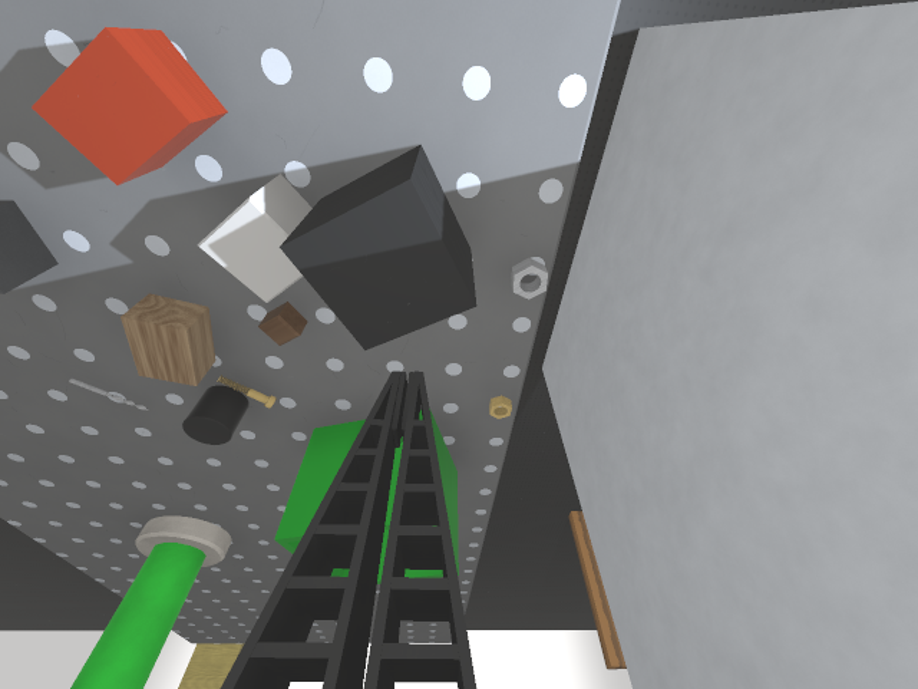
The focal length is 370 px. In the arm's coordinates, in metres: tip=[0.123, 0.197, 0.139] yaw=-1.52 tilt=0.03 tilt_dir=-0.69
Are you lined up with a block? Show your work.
Block: pixel (260, 238)
Spot straight below the gripper: (418, 306)
Gap right in the image ≈ -0.071 m
Gap up in the image ≈ 0.022 m
Image right, in the arm's axes = (cos(yaw), sin(yaw)) = (cos(-1.52), sin(-1.52)) = (0.051, -0.999)
Image up, in the arm's axes = (-sin(yaw), cos(yaw)) = (0.999, 0.051)
Move = gap right × image right + gap up × image up = -0.071 × (0.051, -0.999) + 0.022 × (0.999, 0.051) = (0.018, 0.072) m
Goal = tip + move = (0.123, 0.197) + (0.018, 0.072) = (0.141, 0.269) m
Distance to move = √(0.018² + 0.072²) = 0.074 m
Lined up (within 0.02 m)? 0.074 ≥ 0.02, so no
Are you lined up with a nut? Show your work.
Nut: pixel (532, 286)
Spot straight below the gripper: (418, 306)
Gap right in the image ≈ 0.063 m
Gap up in the image ≈ -0.021 m (measured in the arm's xy plane; from this camera angle, the point appears above the landing spot)
Image right, in the arm's axes = (cos(yaw), sin(yaw)) = (cos(-1.52), sin(-1.52)) = (0.051, -0.999)
Image up, in the arm's axes = (-sin(yaw), cos(yaw)) = (0.999, 0.051)
Move = gap right × image right + gap up × image up = 0.063 × (0.051, -0.999) + (-0.021) × (0.999, 0.051) = (-0.018, -0.064) m
Goal = tip + move = (0.123, 0.197) + (-0.018, -0.064) = (0.105, 0.133) m
Distance to move = √((-0.018)² + (-0.064)²) = 0.066 m
Lined up (within 0.02 m)? 0.066 ≥ 0.02, so no
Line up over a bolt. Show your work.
Bolt: pixel (250, 392)
Spot straight below the gripper: (418, 306)
Gap right in the image ≈ -0.133 m
Gap up in the image ≈ -0.110 m
Image right, in the arm's axes = (cos(yaw), sin(yaw)) = (cos(-1.52), sin(-1.52)) = (0.051, -0.999)
Image up, in the arm's axes = (-sin(yaw), cos(yaw)) = (0.999, 0.051)
Move = gap right × image right + gap up × image up = -0.133 × (0.051, -0.999) + (-0.110) × (0.999, 0.051) = (-0.117, 0.127) m
Goal = tip + move = (0.123, 0.197) + (-0.117, 0.127) = (0.006, 0.324) m
Distance to move = √((-0.117)² + 0.127²) = 0.173 m
Already lined up (within 0.02 m)? 0.173 ≥ 0.02, so no
